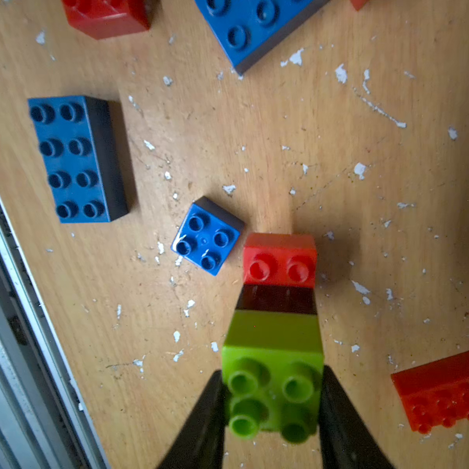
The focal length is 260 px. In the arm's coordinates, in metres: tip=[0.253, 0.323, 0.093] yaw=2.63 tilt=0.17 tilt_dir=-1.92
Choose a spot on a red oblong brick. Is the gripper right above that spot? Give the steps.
Red oblong brick: pixel (448, 390)
Spot straight below the gripper: (266, 382)
Gap right in the image ≈ 0.121 m
Gap up in the image ≈ -0.068 m
Image right, in the arm's axes = (cos(yaw), sin(yaw)) = (cos(2.63), sin(2.63)) = (-0.872, 0.490)
Image up, in the arm's axes = (-sin(yaw), cos(yaw)) = (-0.490, -0.872)
Move = gap right * image right + gap up * image up = 0.121 * (-0.872, 0.490) + (-0.068) * (-0.490, -0.872) = (-0.072, 0.119) m
New position = tip + move = (0.253, 0.323) + (-0.072, 0.119) = (0.181, 0.442) m
Length of the move = sqrt((-0.072)^2 + 0.119^2) = 0.139 m
Lined up (within 0.02 m)? 0.139 >= 0.02, so no
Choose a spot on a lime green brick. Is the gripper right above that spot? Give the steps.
Lime green brick: pixel (272, 337)
Spot straight below the gripper: (266, 382)
Gap right in the image ≈ 0.003 m
Gap up in the image ≈ 0.022 m
Image right, in the arm's axes = (cos(yaw), sin(yaw)) = (cos(2.63), sin(2.63)) = (-0.872, 0.490)
Image up, in the arm's axes = (-sin(yaw), cos(yaw)) = (-0.490, -0.872)
Move = gap right * image right + gap up * image up = 0.003 * (-0.872, 0.490) + 0.022 * (-0.490, -0.872) = (-0.013, -0.018) m
New position = tip + move = (0.253, 0.323) + (-0.013, -0.018) = (0.240, 0.305) m
Length of the move = sqrt((-0.013)^2 + (-0.018)^2) = 0.022 m
Lined up (within 0.02 m)? 0.022 >= 0.02, so no
